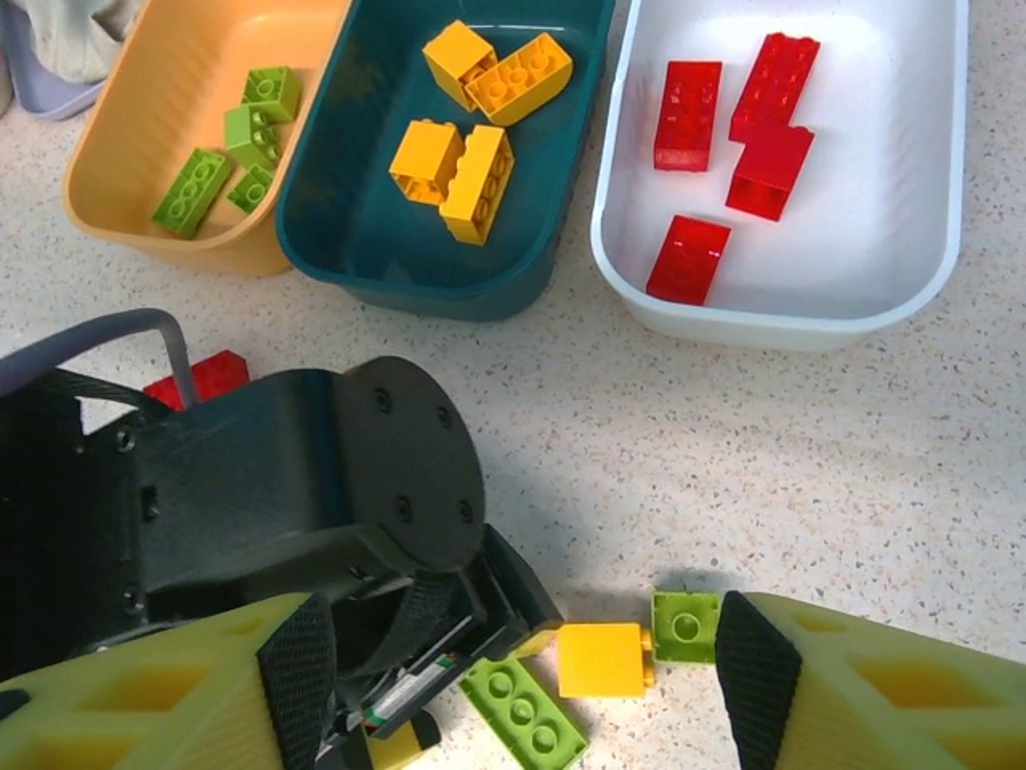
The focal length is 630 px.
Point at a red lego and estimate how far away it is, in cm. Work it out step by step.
Pixel: (690, 95)
Opposite edges: (679, 169), (694, 60)
Apparent size = sqrt((694 - 679)^2 + (169 - 60)^2) = 110 px
Physical size ≈ 6.7 cm
Distance from the camera = focal length * physical size / apparent size = 630 * 6.7 / 110 = 38.4 cm
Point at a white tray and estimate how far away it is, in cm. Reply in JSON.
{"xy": [860, 252], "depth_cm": 34.1}
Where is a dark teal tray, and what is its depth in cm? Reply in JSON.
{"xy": [350, 231], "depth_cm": 40.8}
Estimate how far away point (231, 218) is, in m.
0.440
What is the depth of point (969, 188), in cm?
34.1
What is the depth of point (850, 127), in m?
0.363
